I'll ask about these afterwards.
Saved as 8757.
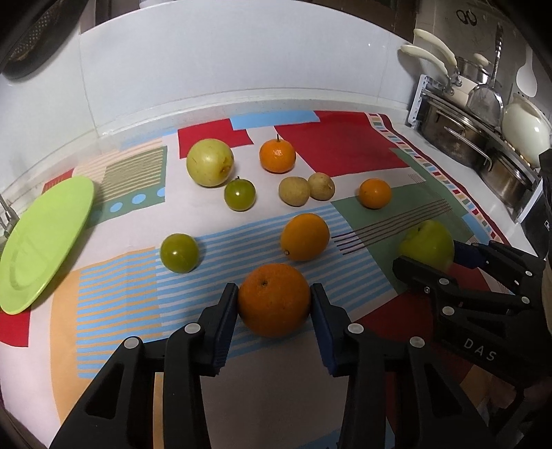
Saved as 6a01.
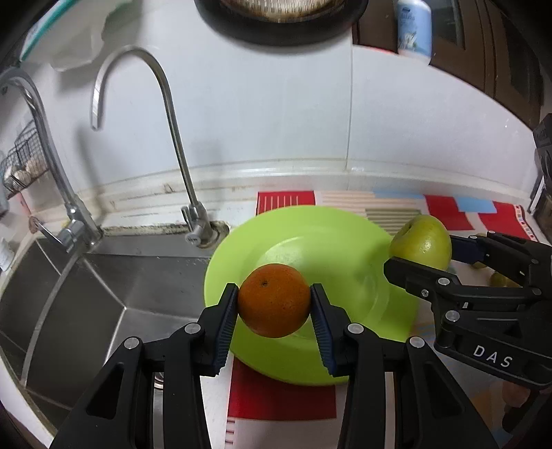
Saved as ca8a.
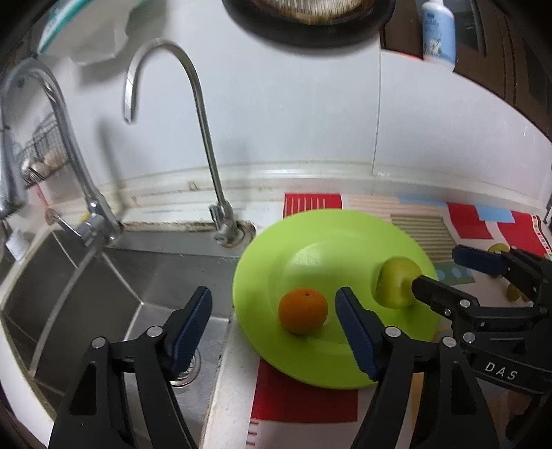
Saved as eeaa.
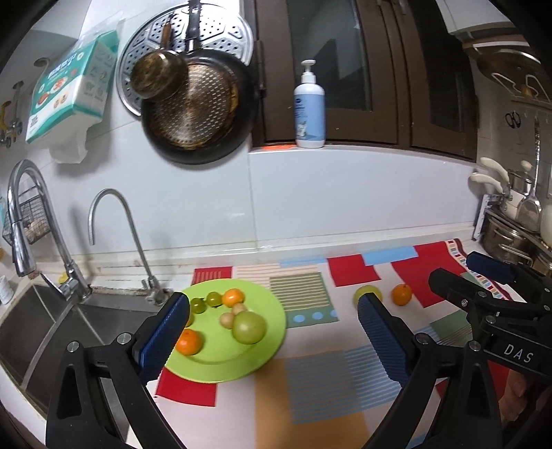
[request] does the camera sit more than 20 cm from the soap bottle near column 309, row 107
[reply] yes
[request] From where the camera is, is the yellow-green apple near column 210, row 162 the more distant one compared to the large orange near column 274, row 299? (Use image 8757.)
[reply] yes
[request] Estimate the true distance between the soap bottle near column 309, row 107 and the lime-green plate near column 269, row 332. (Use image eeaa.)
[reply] 39.8 cm
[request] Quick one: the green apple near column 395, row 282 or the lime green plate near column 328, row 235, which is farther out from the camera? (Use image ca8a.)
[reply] the lime green plate
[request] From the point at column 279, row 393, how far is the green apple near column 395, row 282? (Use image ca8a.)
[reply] 13.4 cm
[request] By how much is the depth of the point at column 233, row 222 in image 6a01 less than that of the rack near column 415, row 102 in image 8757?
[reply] 7.3 cm
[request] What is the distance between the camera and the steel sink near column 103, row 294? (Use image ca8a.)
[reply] 32.5 cm
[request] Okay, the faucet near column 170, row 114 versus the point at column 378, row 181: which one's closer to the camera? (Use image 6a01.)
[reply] the faucet near column 170, row 114
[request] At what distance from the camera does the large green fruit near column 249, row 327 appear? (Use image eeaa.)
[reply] 27.0 cm
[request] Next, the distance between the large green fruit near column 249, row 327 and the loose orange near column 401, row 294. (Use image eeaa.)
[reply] 26.4 cm
